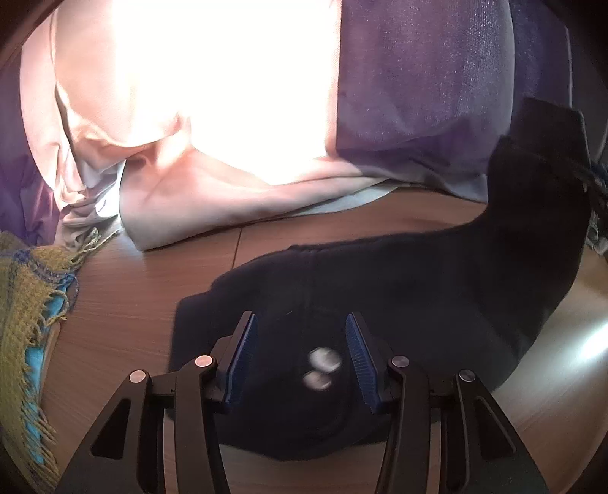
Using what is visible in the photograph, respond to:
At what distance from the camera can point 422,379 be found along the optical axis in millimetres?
64

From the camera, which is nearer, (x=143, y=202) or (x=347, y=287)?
(x=347, y=287)

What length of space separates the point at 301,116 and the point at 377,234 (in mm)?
173

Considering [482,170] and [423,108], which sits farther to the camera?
[482,170]

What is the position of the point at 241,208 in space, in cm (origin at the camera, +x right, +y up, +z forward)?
(-7.2, 5.8, 26.9)

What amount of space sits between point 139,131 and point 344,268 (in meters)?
0.263

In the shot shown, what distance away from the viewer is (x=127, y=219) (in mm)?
240

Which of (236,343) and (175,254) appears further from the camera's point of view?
(175,254)

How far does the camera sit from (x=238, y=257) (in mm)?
255

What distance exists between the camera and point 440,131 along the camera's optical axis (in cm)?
22.7

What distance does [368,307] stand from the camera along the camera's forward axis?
0.161 meters

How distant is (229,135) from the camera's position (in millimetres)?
248

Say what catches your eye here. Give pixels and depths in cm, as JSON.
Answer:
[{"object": "worktop", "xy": [125, 304], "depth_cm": 21.5}, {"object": "pale sheet", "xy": [198, 198], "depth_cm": 26.0}]

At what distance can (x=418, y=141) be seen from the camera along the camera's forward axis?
27.1 cm

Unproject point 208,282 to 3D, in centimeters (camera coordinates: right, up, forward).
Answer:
(-9.9, -2.8, 23.3)

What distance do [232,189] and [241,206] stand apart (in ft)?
0.097

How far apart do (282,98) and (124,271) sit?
0.984ft

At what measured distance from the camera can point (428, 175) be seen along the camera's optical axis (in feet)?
1.017
